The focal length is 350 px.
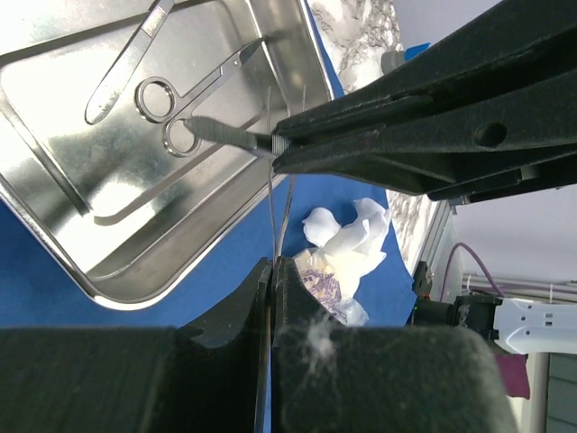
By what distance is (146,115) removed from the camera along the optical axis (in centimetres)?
21.5

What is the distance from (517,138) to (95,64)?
20.5 centimetres

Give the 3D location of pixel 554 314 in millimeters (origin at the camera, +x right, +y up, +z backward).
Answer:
(326, -116, -435)

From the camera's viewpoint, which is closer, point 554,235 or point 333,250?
point 333,250

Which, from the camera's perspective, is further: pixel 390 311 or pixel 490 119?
pixel 390 311

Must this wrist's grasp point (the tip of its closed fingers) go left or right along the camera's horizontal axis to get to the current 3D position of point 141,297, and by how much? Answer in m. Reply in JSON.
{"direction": "left", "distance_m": 0.067}

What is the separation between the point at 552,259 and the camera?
735 millimetres

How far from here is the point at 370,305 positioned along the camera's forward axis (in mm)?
464

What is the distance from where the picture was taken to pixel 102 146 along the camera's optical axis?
196 mm

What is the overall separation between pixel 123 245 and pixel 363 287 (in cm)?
31.5

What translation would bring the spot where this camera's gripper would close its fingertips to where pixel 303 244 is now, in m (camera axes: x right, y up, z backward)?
(0.018, -0.004, -0.183)

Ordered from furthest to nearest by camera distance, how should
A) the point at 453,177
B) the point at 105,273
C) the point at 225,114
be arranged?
the point at 225,114
the point at 105,273
the point at 453,177

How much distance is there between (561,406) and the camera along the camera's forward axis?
1041 mm

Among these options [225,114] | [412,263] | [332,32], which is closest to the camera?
[225,114]

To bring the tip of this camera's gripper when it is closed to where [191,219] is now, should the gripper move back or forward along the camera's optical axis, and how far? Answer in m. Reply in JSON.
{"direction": "forward", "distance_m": 0.090}

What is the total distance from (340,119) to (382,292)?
0.398m

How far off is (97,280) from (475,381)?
20.4 cm

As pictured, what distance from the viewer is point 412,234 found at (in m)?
0.600

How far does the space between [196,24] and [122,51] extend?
0.063 m

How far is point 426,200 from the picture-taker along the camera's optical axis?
25.77 inches

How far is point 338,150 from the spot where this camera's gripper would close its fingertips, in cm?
5.4

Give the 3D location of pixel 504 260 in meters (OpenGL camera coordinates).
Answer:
(0.489, -0.089, -0.806)

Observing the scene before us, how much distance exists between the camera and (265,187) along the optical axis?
243 mm

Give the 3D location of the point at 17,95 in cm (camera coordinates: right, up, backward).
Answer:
(-13.0, 6.0, -16.5)

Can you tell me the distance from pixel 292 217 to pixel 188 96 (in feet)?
0.453

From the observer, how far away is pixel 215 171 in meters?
0.260

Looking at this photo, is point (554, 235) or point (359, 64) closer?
point (359, 64)
